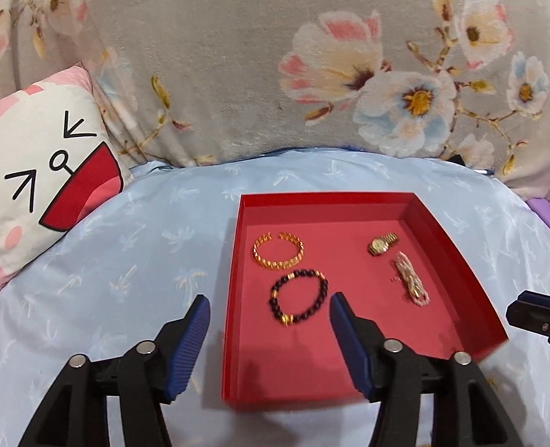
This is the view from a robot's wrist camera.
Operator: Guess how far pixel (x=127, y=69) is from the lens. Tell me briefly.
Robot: Approximately 13.5 in.
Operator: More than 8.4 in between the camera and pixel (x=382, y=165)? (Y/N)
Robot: Y
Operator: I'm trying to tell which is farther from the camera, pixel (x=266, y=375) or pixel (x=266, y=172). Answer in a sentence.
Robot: That would be pixel (x=266, y=172).
